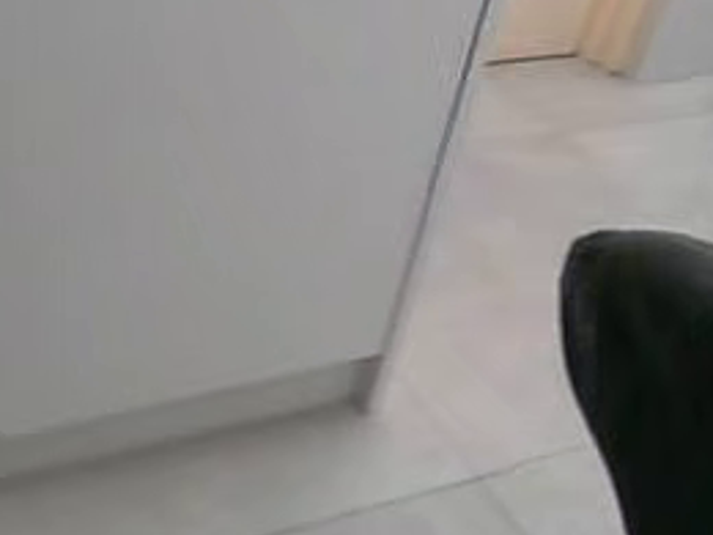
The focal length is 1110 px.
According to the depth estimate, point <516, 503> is 109.4 centimetres from the camera.
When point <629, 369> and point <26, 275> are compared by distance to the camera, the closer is point <629, 369>.
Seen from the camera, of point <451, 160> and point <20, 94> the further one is point <451, 160>.
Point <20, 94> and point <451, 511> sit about 57.4 centimetres from each other.
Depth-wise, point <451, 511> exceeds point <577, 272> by 96.7 centimetres.
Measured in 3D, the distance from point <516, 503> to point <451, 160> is 34.0 centimetres.
